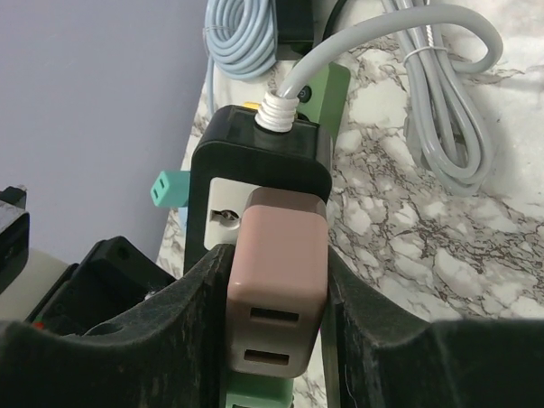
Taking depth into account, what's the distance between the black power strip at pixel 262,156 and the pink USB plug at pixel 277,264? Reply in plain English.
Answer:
About 3.8 centimeters apart.
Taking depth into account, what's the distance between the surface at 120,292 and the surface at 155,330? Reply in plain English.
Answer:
About 16.7 centimeters apart.
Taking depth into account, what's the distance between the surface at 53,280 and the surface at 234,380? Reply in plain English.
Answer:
About 12.7 centimeters apart.
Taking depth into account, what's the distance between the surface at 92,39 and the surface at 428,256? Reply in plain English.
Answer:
About 42.9 centimeters apart.
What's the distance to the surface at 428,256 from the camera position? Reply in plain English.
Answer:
The depth is 28.8 centimeters.
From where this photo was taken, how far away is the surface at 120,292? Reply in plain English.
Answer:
Somewhere near 22.2 centimeters.
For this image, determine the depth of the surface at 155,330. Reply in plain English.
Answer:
About 7.0 centimeters.
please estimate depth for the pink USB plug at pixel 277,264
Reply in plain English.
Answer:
I'd say 11.1 centimeters.
